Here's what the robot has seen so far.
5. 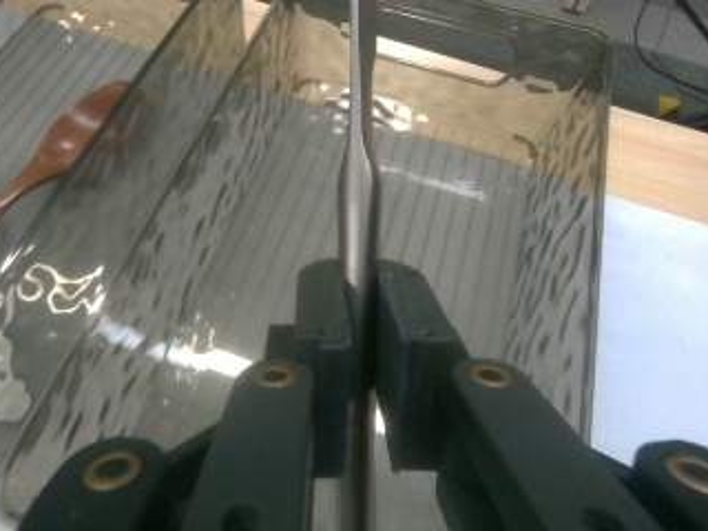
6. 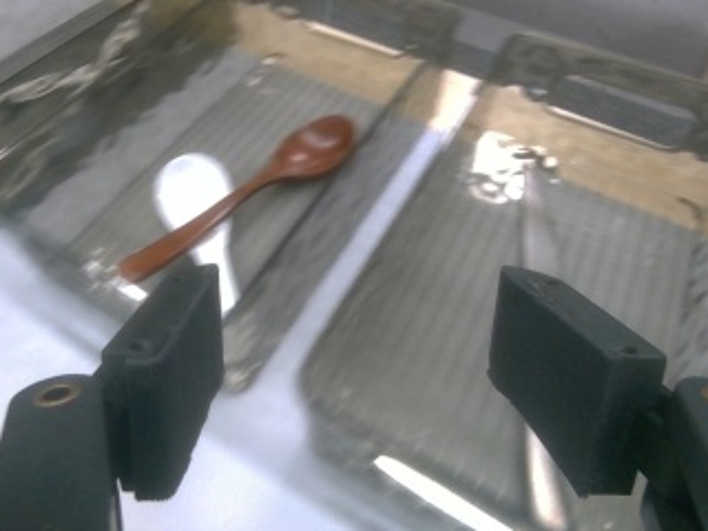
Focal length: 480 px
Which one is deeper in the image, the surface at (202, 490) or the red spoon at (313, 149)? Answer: The red spoon at (313, 149).
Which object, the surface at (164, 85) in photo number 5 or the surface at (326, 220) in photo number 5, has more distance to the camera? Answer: The surface at (326, 220) in photo number 5.
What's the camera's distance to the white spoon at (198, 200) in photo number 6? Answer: Approximately 28.4 cm.
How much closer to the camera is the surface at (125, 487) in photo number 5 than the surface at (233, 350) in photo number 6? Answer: 14.7 cm.
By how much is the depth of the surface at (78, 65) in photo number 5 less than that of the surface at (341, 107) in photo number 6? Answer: 7.9 cm.
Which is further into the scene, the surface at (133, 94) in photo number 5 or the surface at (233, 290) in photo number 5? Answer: The surface at (233, 290) in photo number 5.
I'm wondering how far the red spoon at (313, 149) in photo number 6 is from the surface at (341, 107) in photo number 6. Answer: Approximately 7.2 cm.
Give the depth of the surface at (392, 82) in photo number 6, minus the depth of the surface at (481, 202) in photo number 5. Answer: 9.2 cm.
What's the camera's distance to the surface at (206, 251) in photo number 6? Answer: Approximately 26.8 cm.
